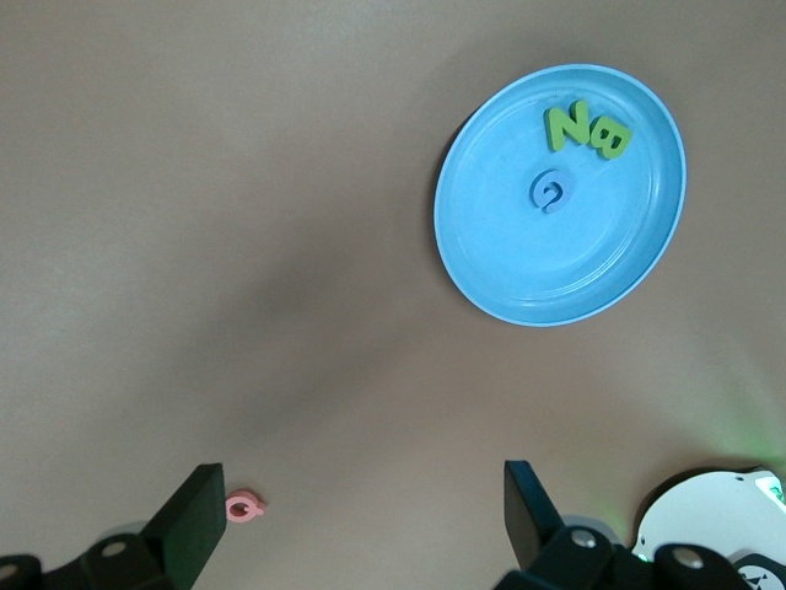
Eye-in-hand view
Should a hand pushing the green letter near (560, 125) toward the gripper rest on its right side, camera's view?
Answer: yes
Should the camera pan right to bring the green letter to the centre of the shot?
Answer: yes
